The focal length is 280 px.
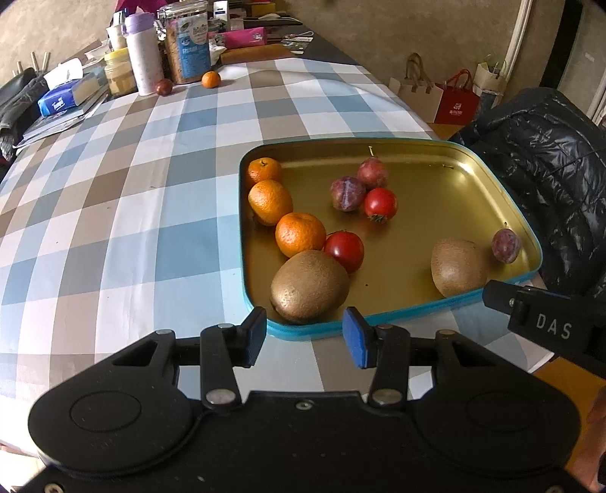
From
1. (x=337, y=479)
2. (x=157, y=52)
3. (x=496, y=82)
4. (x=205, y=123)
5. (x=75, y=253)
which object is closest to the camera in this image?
(x=337, y=479)

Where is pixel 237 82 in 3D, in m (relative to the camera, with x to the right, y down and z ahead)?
(-0.138, -0.330, 0.489)

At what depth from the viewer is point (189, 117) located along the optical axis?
0.406 meters

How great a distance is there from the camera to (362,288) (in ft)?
0.789

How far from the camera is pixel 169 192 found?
30.0 centimetres

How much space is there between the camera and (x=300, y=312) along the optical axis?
7.42 inches

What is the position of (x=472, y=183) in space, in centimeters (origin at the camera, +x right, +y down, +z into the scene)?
(22.8, -8.7, 33.3)

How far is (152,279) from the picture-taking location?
9.21 inches

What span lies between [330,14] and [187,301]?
1.778m

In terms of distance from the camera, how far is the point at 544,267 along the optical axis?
487mm

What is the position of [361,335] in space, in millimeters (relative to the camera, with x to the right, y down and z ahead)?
(22, 35, 108)

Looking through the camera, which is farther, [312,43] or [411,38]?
[411,38]

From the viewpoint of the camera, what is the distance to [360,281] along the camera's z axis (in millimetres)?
244

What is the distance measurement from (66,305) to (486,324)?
0.415 meters

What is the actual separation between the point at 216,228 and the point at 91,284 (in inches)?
5.82

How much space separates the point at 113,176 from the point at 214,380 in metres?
0.376

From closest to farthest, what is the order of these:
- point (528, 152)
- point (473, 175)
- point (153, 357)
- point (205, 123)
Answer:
point (153, 357) < point (473, 175) < point (205, 123) < point (528, 152)

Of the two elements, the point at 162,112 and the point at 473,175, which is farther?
the point at 162,112

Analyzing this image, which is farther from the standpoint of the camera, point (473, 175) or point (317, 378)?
point (473, 175)

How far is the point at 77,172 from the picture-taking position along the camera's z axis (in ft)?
1.077

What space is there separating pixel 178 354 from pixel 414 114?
505mm

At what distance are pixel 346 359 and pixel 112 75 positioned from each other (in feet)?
2.364

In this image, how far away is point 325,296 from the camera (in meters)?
0.189
